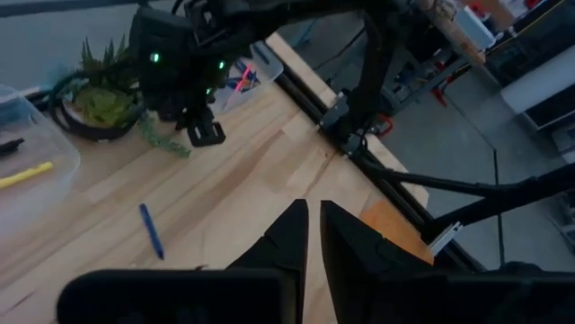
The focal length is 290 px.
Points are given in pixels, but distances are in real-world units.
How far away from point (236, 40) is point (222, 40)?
17 mm

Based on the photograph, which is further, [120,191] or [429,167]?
[429,167]

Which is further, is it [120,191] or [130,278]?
[120,191]

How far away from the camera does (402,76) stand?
10.021 feet

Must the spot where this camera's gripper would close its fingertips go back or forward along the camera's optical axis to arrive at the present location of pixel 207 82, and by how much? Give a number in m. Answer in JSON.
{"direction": "forward", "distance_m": 0.309}

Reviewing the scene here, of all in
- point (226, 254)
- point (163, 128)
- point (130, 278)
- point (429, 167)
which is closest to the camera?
point (130, 278)

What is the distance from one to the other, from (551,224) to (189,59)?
567.2cm

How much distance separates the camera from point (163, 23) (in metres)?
0.337

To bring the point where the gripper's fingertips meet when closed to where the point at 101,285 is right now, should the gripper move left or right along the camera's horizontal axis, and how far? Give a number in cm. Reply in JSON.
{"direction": "left", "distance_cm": 3.2}

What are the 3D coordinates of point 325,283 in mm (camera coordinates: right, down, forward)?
(70, 227, 557)

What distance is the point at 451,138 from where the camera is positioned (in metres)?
3.827

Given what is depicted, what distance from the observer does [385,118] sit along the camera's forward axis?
8.162 ft

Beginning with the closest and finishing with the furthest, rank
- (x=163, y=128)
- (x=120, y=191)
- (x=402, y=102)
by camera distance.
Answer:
(x=120, y=191) < (x=163, y=128) < (x=402, y=102)

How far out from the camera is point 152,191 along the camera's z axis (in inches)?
17.91

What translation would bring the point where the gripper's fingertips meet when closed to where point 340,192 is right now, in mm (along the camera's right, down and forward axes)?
(115, 48, 600)

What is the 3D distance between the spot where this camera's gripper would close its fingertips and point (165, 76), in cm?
35.0

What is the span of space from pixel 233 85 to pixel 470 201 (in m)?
3.245

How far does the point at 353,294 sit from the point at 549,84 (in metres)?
6.897

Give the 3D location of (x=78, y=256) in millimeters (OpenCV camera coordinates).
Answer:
(-266, 115, 364)

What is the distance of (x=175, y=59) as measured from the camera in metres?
0.365

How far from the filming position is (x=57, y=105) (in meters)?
0.417

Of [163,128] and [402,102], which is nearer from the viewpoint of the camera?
[163,128]

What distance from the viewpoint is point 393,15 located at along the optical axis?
1.418 ft

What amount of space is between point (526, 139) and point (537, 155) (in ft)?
1.154

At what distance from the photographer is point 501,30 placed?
6.976 ft

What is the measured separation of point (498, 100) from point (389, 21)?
6740 millimetres

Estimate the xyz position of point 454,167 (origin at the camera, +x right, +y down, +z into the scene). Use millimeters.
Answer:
(1936, 37, 3398)
